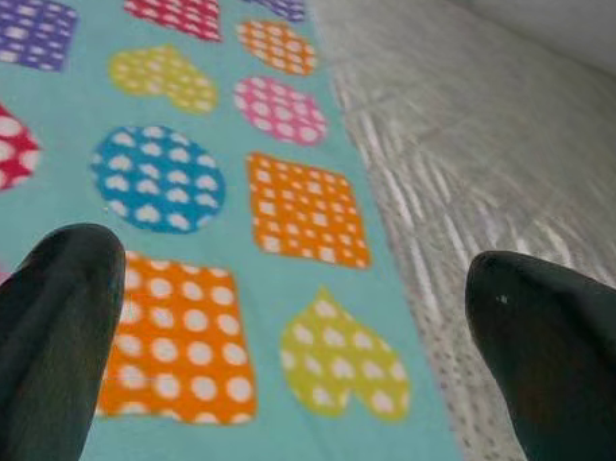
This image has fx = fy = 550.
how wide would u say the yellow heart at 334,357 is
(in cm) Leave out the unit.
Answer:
12
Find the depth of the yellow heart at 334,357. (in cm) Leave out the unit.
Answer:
47
